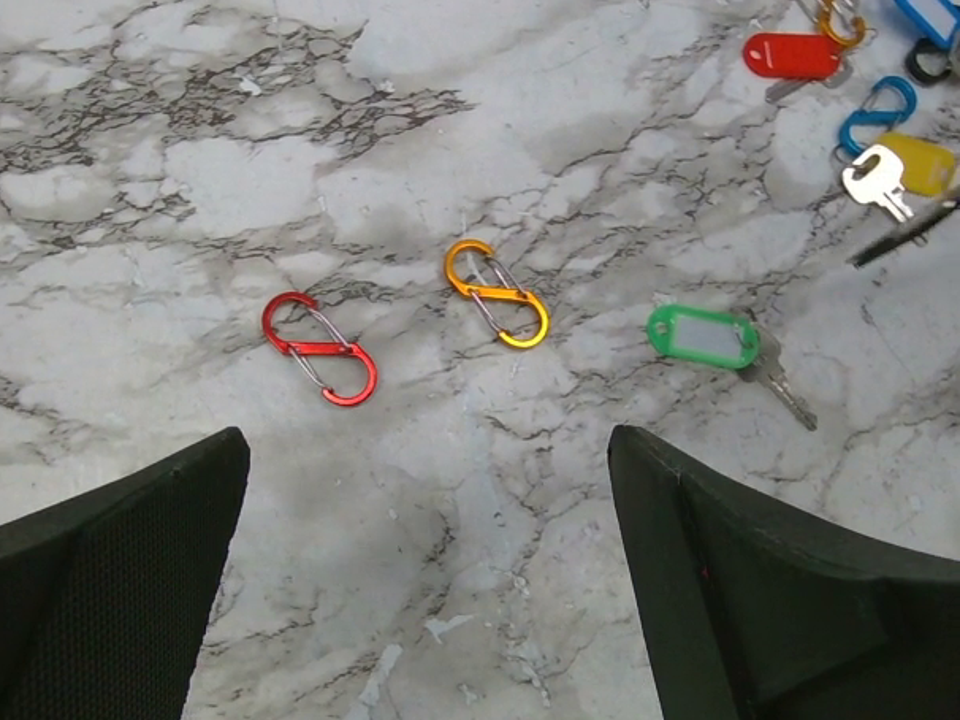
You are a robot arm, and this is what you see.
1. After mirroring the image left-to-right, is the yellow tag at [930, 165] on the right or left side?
Left.
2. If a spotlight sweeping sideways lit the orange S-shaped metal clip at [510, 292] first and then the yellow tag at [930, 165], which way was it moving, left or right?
Right.
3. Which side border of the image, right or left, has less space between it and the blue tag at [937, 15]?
Right.
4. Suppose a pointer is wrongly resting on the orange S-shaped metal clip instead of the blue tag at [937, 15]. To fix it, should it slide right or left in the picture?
Right.
